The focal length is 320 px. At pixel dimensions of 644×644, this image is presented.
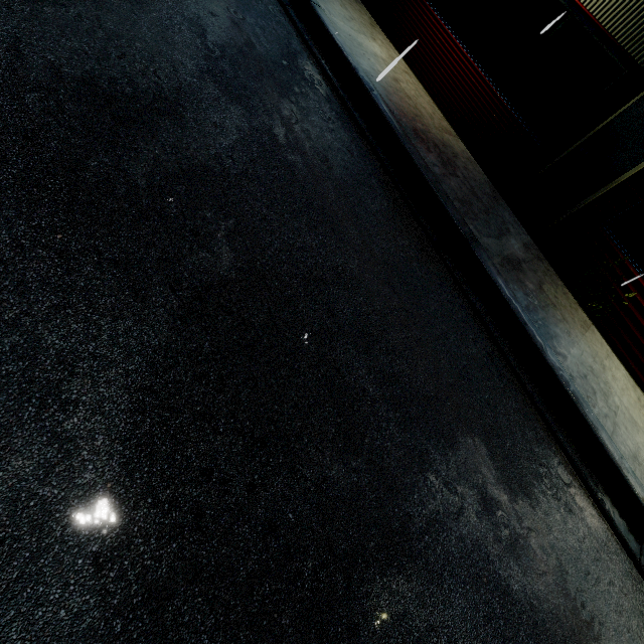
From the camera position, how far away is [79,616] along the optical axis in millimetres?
1240

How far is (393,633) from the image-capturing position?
6.00ft

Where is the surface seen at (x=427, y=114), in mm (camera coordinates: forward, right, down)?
(6352, 2074, -4099)

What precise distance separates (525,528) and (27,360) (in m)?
3.79

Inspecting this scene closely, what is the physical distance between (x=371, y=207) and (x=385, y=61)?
4630 millimetres

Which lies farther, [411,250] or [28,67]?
[411,250]

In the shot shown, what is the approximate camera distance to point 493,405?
3.43 meters

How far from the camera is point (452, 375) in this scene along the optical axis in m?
3.27

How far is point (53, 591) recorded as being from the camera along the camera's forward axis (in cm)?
123

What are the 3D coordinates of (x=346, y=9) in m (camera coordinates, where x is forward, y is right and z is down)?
(6.71, 0.51, -6.51)

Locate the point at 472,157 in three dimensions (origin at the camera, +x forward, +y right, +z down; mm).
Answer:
(6719, 3139, -3433)

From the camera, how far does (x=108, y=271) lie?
6.22 feet

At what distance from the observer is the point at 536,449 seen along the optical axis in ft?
11.4

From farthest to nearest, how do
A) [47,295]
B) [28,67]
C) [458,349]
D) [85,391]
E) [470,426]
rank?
[458,349]
[470,426]
[28,67]
[47,295]
[85,391]

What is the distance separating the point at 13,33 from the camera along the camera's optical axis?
7.54 feet

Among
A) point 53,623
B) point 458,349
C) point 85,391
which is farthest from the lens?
point 458,349

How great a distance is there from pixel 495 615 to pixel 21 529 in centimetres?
286

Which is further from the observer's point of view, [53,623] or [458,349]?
[458,349]

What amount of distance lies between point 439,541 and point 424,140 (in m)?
5.70

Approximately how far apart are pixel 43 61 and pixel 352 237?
277 cm

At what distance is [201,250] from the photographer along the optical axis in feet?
7.61

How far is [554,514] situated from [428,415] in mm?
1741

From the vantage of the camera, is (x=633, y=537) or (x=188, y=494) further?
(x=633, y=537)
